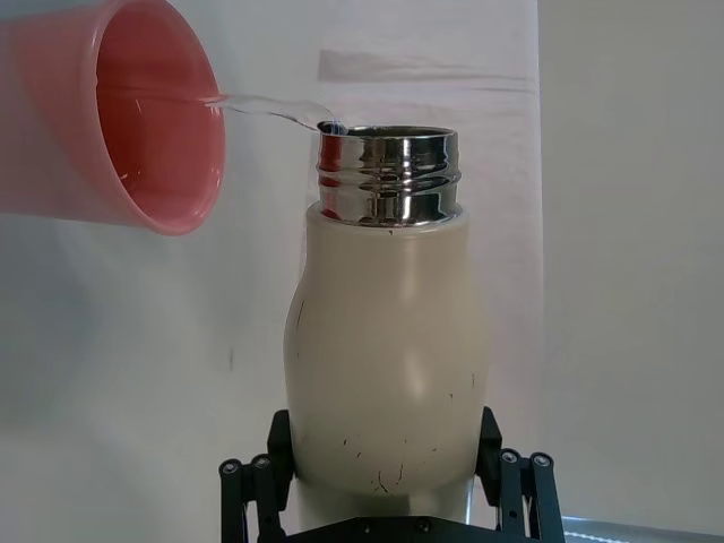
(1) Is the cup lid near (137, 113) more remote from the camera than the spot at pixel (577, 111)? Reply YES or NO.
Solution: NO
(2) Looking from the camera, how much further away is the spot at pixel (27, 257) than the spot at pixel (82, 184)? Measure in centimetres. Answer in a sentence.
Solution: My estimate is 6.5 centimetres.
(3) For the log: distance between the cup lid near (137, 113) and the spot at pixel (82, 184)? Measure in centimetres. Tell me briefly.
Solution: Around 5.9 centimetres, point to point.
(4) The spot at pixel (318, 388) or the spot at pixel (588, 279), farther from camera? Answer in a sentence.
Solution: The spot at pixel (588, 279) is further.
(5) The spot at pixel (707, 41) further away than the spot at pixel (369, 158)? Reply YES or NO.
Solution: YES
(6) From the spot at pixel (577, 111), how far is the spot at pixel (318, 388)? Measure in centimetres. Tell me briefly.
Solution: About 71.1 centimetres, straight-line.
